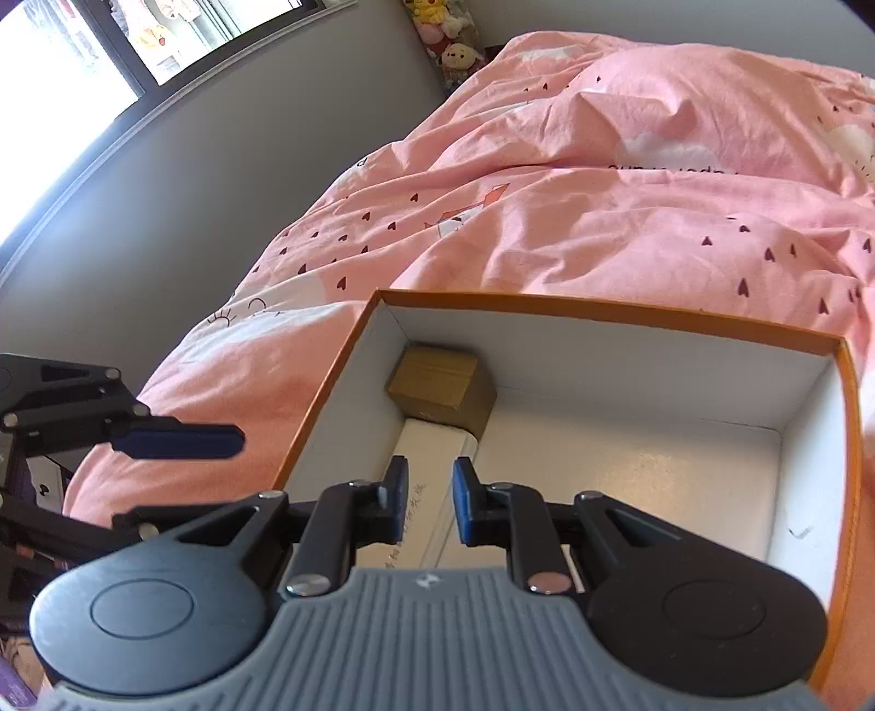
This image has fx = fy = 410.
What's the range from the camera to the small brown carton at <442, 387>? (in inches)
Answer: About 11.3 inches
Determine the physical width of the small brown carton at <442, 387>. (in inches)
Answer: About 2.3 inches
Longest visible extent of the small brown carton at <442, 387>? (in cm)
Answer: About 8.2 centimetres
